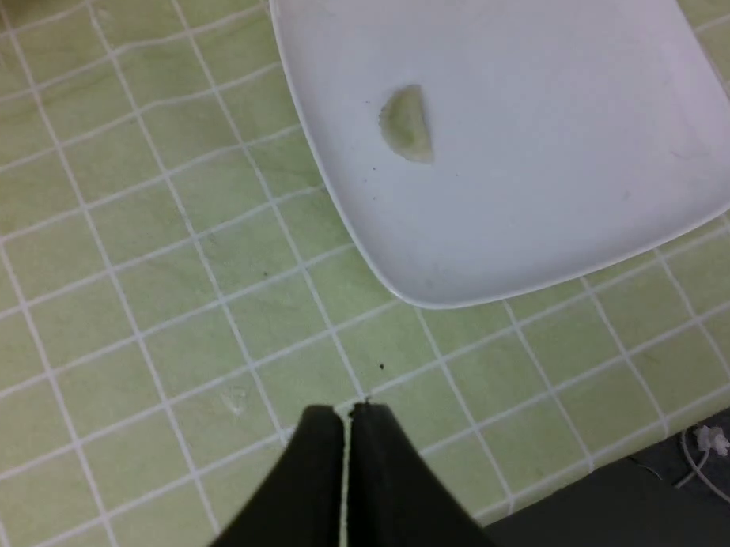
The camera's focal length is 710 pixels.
How far does the camera sit from the point at 353,259? No need to be exact. Use a full sentence.
In this image, the depth of the point at 353,259 is roughly 40 cm.
Quick one: depth of the point at 88,344? No need to be exact. Use a full sentence.
Relative to the camera, the point at 88,344 sits at a depth of 37 cm.
Let me check the distance from the point at 353,259 to the point at 614,22. No need to be exact. Use a full sentence.
Measured point to point, the point at 353,259 and the point at 614,22 are 22 cm apart.
I want to know how far the point at 115,208 is from the camera. No need to be exact. Use a full sentence.
Measured from the camera, the point at 115,208 is 39 cm away.
Give me the depth of the point at 614,22. No need to be exact. Use a full sentence.
Seen from the camera, the point at 614,22 lies at a depth of 45 cm.
How much is the distance from the point at 115,208 to the point at 64,173? No need to be exact. Use a full sentence.
The vector from the point at 115,208 to the point at 64,173 has a length of 4 cm.
Measure the straight-line distance from the point at 88,344 to the point at 151,364. No need to be exact. Use a full sentence.
A straight line from the point at 88,344 to the point at 151,364 would be 3 cm long.
What distance is the point at 68,149 from the camera at? No need to be exact. Use a full sentence.
Looking through the camera, the point at 68,149 is about 40 cm away.
